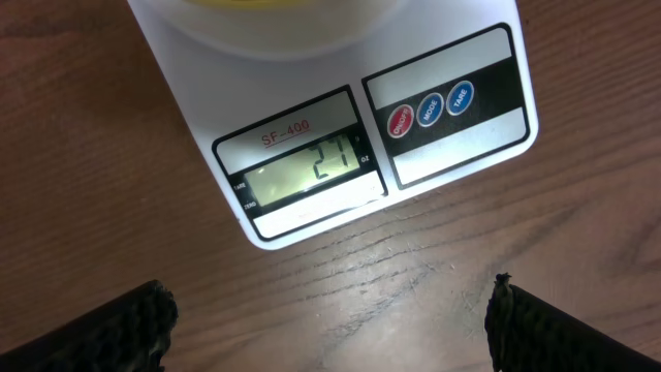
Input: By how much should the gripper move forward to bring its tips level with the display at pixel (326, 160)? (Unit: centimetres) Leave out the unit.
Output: 7.5
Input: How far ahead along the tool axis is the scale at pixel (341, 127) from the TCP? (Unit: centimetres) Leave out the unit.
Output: 7.7
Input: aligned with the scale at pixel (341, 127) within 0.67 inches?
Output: nope
